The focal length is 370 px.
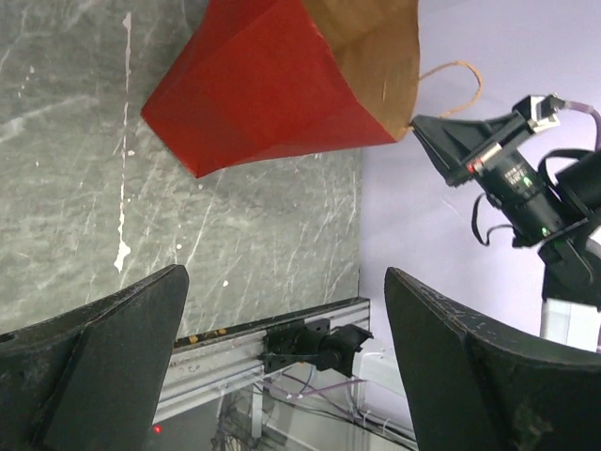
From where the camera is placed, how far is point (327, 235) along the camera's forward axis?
813mm

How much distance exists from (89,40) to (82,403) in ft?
1.55

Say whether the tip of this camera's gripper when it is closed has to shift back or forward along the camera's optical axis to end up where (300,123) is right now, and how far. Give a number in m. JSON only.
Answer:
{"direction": "forward", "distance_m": 0.229}

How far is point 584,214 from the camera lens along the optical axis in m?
0.39

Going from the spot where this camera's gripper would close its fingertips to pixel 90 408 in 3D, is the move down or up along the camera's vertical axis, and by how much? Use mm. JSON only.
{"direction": "down", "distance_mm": 22}

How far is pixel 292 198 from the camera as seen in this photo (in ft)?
2.35

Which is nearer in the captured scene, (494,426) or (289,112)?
(494,426)

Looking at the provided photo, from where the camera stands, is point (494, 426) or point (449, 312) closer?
point (494, 426)

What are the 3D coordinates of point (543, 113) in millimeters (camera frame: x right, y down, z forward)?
(290, -137, 432)

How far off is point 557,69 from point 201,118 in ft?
2.32

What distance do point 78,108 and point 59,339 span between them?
1.399 ft

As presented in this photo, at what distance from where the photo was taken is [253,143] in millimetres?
422

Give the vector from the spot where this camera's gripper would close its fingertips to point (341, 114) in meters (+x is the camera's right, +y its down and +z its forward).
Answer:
(0.040, -0.130, 0.208)

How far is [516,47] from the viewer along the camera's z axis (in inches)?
29.85

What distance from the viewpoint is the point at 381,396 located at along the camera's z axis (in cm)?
93.3

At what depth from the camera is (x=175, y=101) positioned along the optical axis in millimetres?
426

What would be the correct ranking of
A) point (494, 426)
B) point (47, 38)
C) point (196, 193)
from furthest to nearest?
1. point (196, 193)
2. point (47, 38)
3. point (494, 426)

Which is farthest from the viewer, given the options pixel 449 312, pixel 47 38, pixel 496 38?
pixel 496 38

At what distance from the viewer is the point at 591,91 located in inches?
26.75

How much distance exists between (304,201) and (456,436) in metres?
0.67

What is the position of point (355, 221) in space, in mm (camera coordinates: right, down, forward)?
(138, -17, 907)

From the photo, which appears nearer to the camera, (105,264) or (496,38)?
(105,264)

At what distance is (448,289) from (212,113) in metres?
0.67

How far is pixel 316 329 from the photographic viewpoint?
770 mm

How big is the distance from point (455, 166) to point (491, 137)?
2.05 inches

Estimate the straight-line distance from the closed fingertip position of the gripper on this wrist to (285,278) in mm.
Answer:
566

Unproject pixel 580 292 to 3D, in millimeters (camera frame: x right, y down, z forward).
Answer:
(310, 71, 400)
